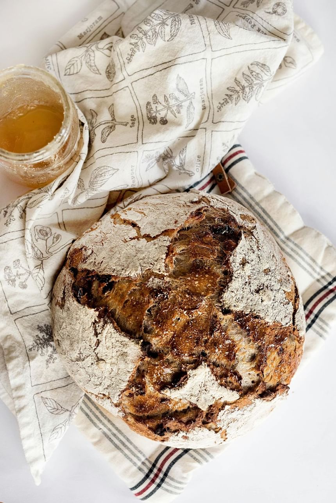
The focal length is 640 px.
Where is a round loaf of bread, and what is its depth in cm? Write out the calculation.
Location: (179, 318)
Edges: (98, 222), (263, 417)
Span in pixels = sqrt((263 - 98)**2 + (417 - 222)**2) = 255 px
Actual span ~ 23.0 cm
Depth = focal length * actual span / span in pixels = 640 * 23.0 / 255 = 57.7 cm
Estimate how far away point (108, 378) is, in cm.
58.0
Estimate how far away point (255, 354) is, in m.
0.575
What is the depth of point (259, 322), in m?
0.574
